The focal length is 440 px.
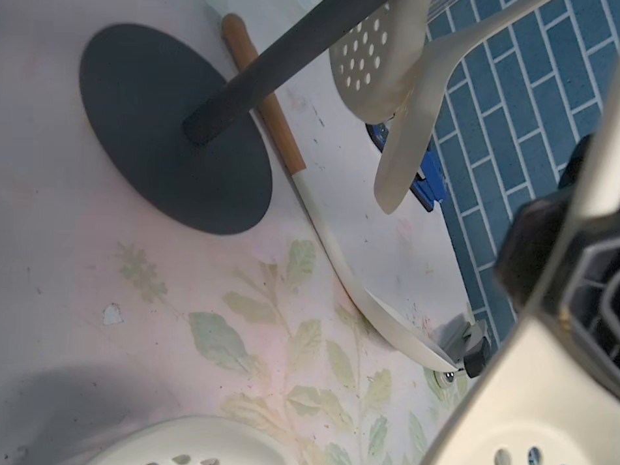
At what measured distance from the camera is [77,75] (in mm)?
302

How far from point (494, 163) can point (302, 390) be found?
0.527m

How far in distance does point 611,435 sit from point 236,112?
281mm

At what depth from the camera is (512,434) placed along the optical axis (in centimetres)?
9.8

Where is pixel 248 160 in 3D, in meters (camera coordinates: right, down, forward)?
(-0.044, -0.049, 0.378)

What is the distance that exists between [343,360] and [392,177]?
0.170 meters

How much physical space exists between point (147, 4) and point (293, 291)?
0.213 m

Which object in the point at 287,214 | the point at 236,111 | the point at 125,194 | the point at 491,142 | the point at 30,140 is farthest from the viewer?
the point at 491,142

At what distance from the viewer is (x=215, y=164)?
0.349 metres

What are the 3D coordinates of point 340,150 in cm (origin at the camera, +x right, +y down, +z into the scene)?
(3.8, -7.9, 49.9)

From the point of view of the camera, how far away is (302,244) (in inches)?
15.52

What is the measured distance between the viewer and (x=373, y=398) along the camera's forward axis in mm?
387

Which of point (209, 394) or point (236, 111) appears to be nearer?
point (209, 394)

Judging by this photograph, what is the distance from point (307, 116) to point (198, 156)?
0.163 m

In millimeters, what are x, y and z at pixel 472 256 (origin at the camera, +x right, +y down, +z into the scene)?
(282, 39, 721)

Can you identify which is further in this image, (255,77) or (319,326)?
(319,326)

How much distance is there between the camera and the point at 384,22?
270 mm

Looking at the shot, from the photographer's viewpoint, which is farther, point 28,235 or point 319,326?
point 319,326

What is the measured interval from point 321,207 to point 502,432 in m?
0.328

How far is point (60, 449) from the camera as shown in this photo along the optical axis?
8.34 inches

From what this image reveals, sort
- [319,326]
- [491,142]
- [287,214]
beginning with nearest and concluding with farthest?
[319,326], [287,214], [491,142]

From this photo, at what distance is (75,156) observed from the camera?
0.280 meters

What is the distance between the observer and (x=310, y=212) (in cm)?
41.4
